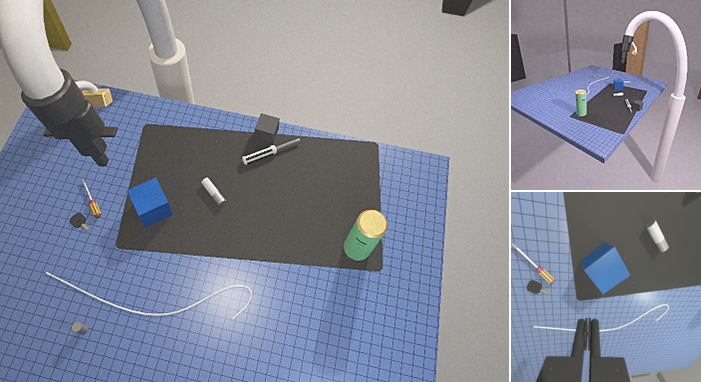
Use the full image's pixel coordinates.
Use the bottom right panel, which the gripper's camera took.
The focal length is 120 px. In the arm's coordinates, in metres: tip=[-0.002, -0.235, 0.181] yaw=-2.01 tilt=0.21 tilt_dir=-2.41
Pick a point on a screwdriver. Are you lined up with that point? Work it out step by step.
Screwdriver: at (538, 268)
Spot straight below the gripper: (575, 264)
Gap right in the image ≈ -0.072 m
Gap up in the image ≈ -0.001 m
Image right, in the arm's axes = (cos(yaw), sin(yaw)) = (cos(-2.01), sin(-2.01)) = (-0.425, -0.905)
Image up, in the arm's axes = (-sin(yaw), cos(yaw)) = (0.905, -0.425)
Move = gap right × image right + gap up × image up = -0.072 × (-0.425, -0.905) + (-0.001) × (0.905, -0.425) = (0.030, 0.066) m
New position = tip + move = (-0.002, -0.235) + (0.030, 0.066) = (0.028, -0.169) m
Distance to move = √(0.030² + 0.066²) = 0.072 m
Lined up (within 0.02 m)? 0.072 ≥ 0.02, so no
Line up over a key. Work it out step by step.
Key: at (535, 287)
Spot straight below the gripper: (575, 264)
Gap right in the image ≈ -0.089 m
Gap up in the image ≈ -0.046 m
Image right, in the arm's axes = (cos(yaw), sin(yaw)) = (cos(-2.01), sin(-2.01)) = (-0.425, -0.905)
Image up, in the arm's axes = (-sin(yaw), cos(yaw)) = (0.905, -0.425)
Move = gap right × image right + gap up × image up = -0.089 × (-0.425, -0.905) + (-0.046) × (0.905, -0.425) = (-0.004, 0.100) m
New position = tip + move = (-0.002, -0.235) + (-0.004, 0.100) = (-0.006, -0.135) m
Distance to move = √((-0.004)² + 0.100²) = 0.100 m
Lined up before moving (within 0.02 m)? 0.100 ≥ 0.02, so no
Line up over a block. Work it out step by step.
Block: at (605, 267)
Spot straight below the gripper: (575, 264)
Gap right in the image ≈ 0.047 m
Gap up in the image ≈ 0.011 m (as if seen from straight overhead; perspective puts the point's pixel below the landing spot)
Image right, in the arm's axes = (cos(yaw), sin(yaw)) = (cos(-2.01), sin(-2.01)) = (-0.425, -0.905)
Image up, in the arm's axes = (-sin(yaw), cos(yaw)) = (0.905, -0.425)
Move = gap right × image right + gap up × image up = 0.047 × (-0.425, -0.905) + 0.011 × (0.905, -0.425) = (-0.010, -0.047) m
New position = tip + move = (-0.002, -0.235) + (-0.010, -0.047) = (-0.012, -0.282) m
Distance to move = √((-0.010)² + (-0.047)²) = 0.048 m
Lined up before moving (within 0.02 m)? 0.048 ≥ 0.02, so no
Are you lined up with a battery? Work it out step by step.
Battery: at (657, 236)
Spot straight below the gripper: (575, 264)
Gap right in the image ≈ 0.161 m
Gap up in the image ≈ 0.054 m
Image right, in the arm's axes = (cos(yaw), sin(yaw)) = (cos(-2.01), sin(-2.01)) = (-0.425, -0.905)
Image up, in the arm's axes = (-sin(yaw), cos(yaw)) = (0.905, -0.425)
Move = gap right × image right + gap up × image up = 0.161 × (-0.425, -0.905) + 0.054 × (0.905, -0.425) = (-0.020, -0.169) m
New position = tip + move = (-0.002, -0.235) + (-0.020, -0.169) = (-0.022, -0.404) m
Distance to move = √((-0.020)² + (-0.169)²) = 0.170 m
Lined up (within 0.02 m)? 0.170 ≥ 0.02, so no
